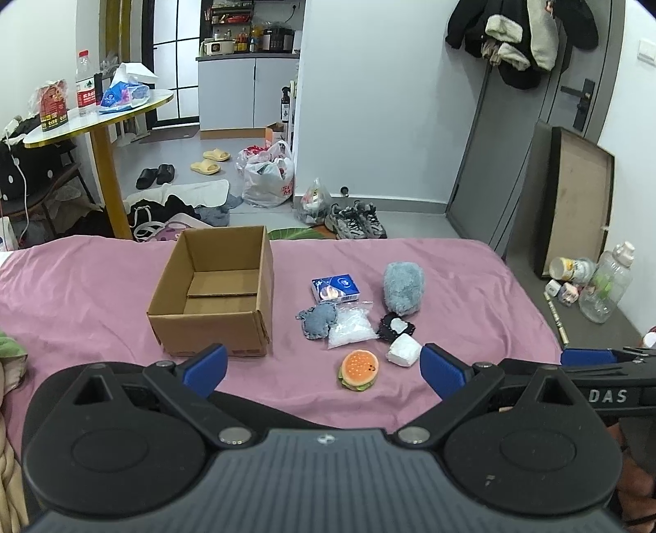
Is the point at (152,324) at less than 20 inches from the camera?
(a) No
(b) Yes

(b) Yes

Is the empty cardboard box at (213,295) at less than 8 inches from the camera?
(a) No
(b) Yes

(a) No

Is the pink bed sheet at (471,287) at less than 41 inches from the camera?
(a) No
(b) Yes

(b) Yes

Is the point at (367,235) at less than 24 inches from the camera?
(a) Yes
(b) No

(b) No

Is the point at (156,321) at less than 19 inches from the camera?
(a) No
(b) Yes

(b) Yes

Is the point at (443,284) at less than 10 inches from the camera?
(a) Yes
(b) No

(b) No

